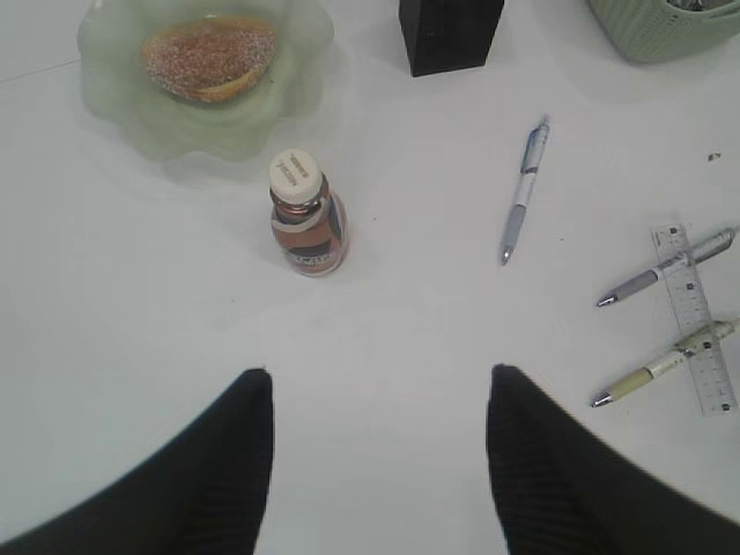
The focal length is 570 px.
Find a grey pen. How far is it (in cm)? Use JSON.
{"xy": [538, 138], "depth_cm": 52.0}
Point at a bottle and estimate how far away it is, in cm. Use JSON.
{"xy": [309, 219], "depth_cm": 37.8}
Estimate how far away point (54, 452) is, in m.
0.46
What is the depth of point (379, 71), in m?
0.55
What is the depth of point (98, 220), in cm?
50.7
